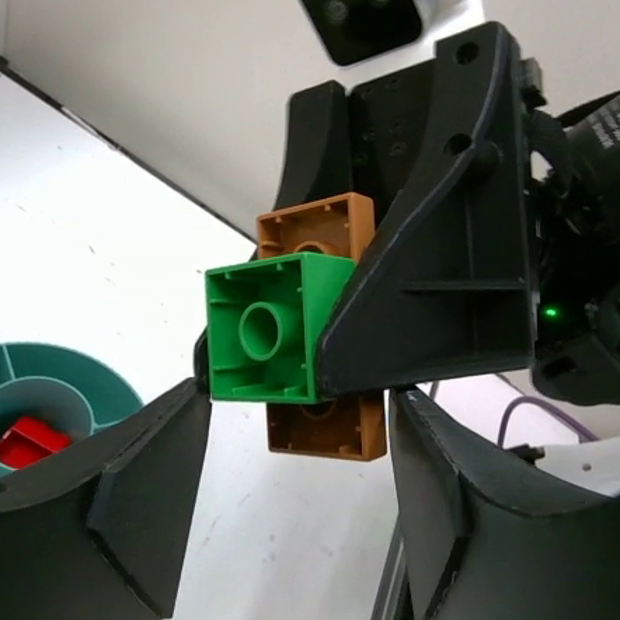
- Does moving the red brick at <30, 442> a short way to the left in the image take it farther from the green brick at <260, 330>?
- Yes
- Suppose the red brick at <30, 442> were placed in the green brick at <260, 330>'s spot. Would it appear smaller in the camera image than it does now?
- No
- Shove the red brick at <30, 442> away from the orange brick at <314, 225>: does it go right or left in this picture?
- Left
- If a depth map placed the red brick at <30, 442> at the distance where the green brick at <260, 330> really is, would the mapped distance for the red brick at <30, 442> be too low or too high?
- Too low
